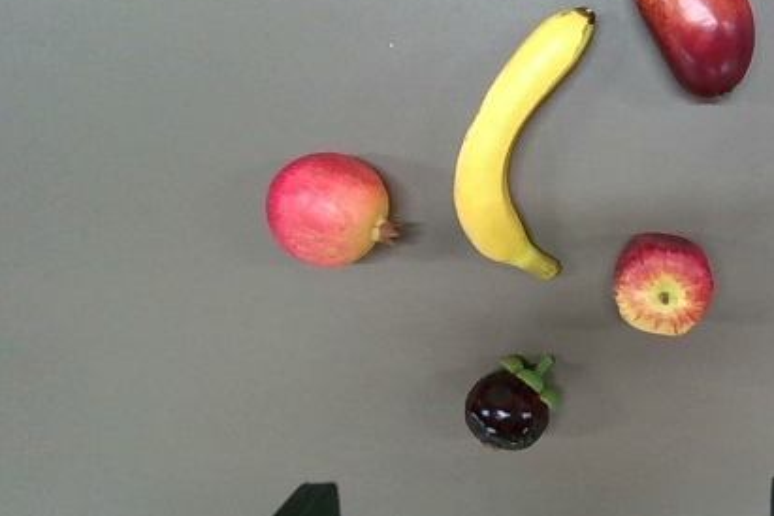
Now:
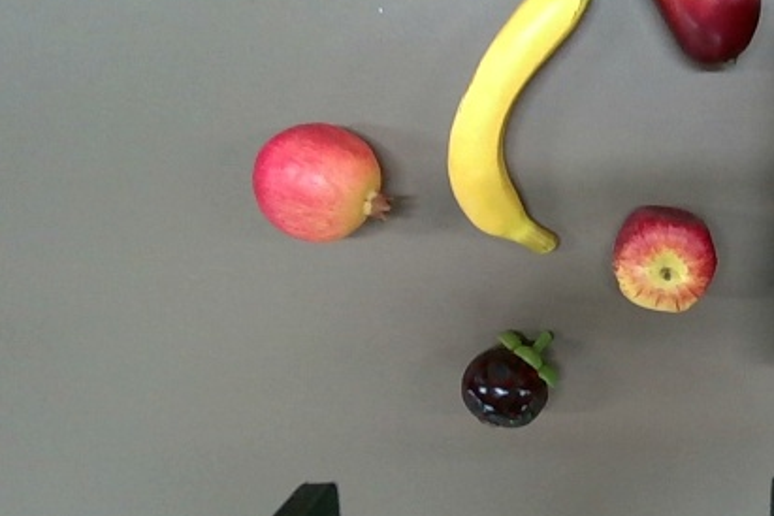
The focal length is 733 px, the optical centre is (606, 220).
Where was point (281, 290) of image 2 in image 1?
[290, 315]
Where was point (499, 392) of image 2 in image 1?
[502, 415]
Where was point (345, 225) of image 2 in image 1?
[354, 250]
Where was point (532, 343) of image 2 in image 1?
[533, 367]
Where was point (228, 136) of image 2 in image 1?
[242, 165]
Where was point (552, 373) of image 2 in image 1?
[554, 396]
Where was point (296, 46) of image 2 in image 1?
[309, 78]
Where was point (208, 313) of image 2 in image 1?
[217, 337]
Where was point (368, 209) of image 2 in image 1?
[376, 236]
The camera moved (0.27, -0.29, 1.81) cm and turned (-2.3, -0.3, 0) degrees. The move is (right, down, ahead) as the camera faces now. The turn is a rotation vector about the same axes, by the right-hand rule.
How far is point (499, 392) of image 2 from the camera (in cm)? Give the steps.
In image 1: (502, 415)
Lens distortion: small
Corrected for the turn = (502, 415) rotated by (2.3, 0.3, 0) degrees = (507, 384)
Parallax in x = 507 − 499 = 8 px, too small to triangulate
Estimated depth ≈ 50.5 cm
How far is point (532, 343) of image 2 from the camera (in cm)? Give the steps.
In image 1: (533, 367)
Lens distortion: small
Corrected for the turn = (533, 367) rotated by (2.3, 0.3, 0) degrees = (537, 337)
Parallax in y = 337 − 343 = -6 px, too small to triangulate
Estimated depth ≈ 54.7 cm
